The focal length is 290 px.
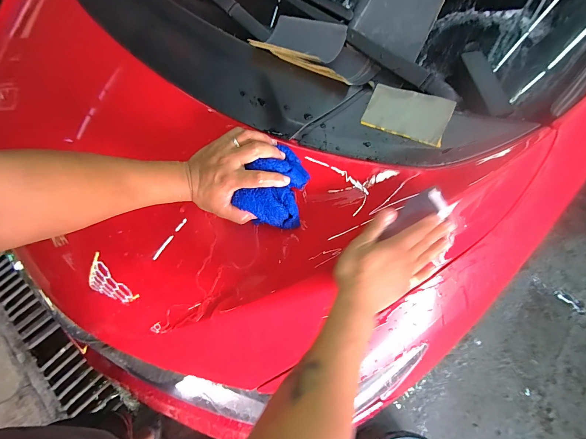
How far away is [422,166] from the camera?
43.8 cm

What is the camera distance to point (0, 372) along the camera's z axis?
47.44 inches

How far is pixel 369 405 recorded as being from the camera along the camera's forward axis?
19.92 inches

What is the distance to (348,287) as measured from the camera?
13.89 inches

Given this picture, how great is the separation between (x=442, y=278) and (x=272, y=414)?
0.315 meters

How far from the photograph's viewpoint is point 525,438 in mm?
1105

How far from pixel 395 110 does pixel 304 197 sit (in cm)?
19.0

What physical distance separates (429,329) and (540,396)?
1.184 metres

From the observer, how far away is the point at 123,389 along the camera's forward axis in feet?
3.785

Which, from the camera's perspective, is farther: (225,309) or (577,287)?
(577,287)

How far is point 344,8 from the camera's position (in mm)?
552

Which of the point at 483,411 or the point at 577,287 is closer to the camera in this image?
the point at 483,411

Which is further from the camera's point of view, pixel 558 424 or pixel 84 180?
pixel 558 424

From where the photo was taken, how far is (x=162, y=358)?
0.491 metres

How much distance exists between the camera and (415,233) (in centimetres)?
38.8

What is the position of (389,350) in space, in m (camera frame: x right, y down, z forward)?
(0.147, 0.202, 0.445)

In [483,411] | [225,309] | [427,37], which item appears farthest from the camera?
[483,411]

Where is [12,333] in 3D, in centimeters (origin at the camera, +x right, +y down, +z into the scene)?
(-132.7, 54.2, 128.9)

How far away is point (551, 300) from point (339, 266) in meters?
1.484

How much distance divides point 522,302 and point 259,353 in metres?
1.388

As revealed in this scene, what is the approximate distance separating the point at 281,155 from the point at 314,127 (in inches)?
3.05

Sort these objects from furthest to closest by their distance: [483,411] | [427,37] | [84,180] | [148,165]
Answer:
[483,411] → [427,37] → [148,165] → [84,180]

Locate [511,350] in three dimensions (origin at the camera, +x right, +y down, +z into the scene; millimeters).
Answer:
(903, 543, 1226)
